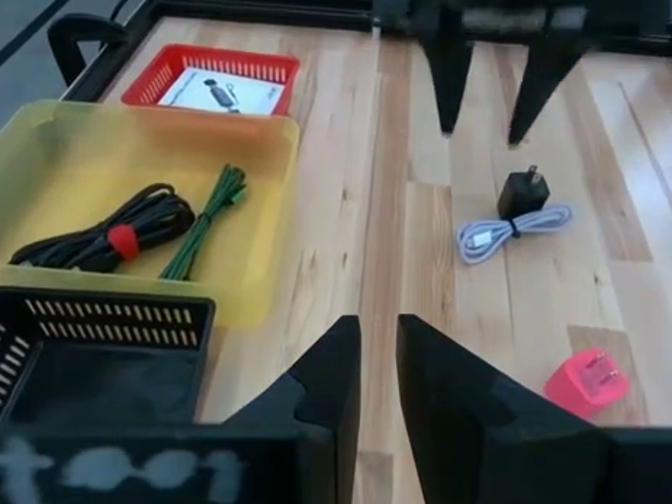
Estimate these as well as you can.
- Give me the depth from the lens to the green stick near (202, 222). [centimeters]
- 40.2 cm
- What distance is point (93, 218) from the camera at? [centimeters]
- 42.5 cm
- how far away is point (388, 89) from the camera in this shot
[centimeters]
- 56.7 cm
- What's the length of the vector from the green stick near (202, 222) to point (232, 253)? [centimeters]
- 3.7 cm
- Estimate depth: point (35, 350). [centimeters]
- 34.0 cm
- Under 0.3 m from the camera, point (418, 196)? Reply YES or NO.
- NO
